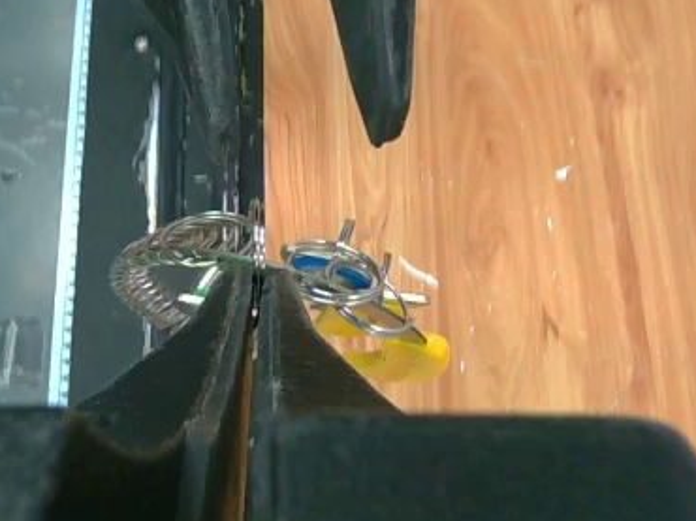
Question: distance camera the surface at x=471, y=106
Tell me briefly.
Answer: Approximately 56.8cm.

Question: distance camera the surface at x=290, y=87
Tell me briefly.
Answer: Approximately 55.6cm.

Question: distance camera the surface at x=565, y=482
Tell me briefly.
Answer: Approximately 3.4cm.

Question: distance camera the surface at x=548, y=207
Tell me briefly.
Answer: Approximately 55.8cm.

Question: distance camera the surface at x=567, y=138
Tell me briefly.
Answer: Approximately 57.1cm.

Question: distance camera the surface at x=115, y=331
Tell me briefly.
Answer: Approximately 50.6cm.

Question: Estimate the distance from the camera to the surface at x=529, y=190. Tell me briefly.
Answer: 56.0cm, roughly.

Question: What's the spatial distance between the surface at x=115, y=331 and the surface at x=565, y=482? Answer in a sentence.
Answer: That's roughly 50.5cm.

